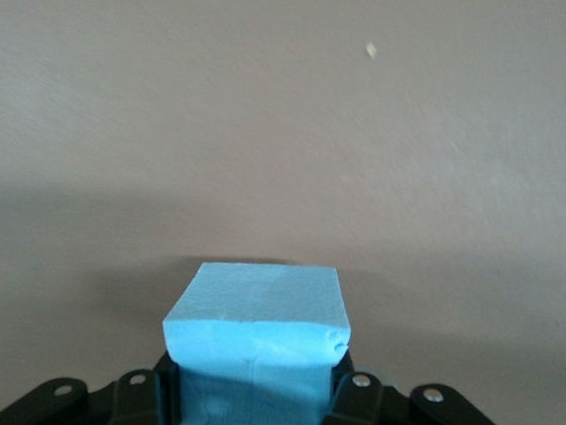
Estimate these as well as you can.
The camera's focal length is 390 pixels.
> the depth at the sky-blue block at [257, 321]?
122 mm
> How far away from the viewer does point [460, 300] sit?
213 mm
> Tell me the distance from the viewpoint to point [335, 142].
202 mm
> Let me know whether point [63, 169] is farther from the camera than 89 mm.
Yes
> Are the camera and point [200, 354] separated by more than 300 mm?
No
